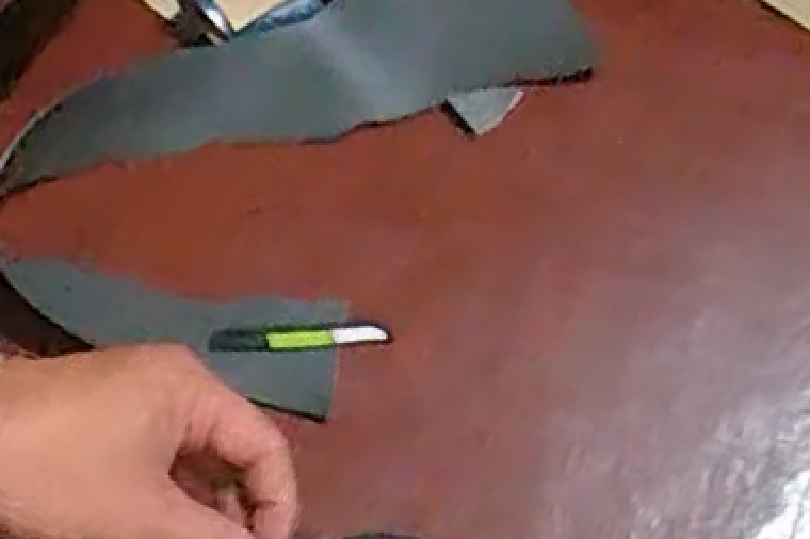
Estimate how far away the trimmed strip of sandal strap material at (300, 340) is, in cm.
53.6
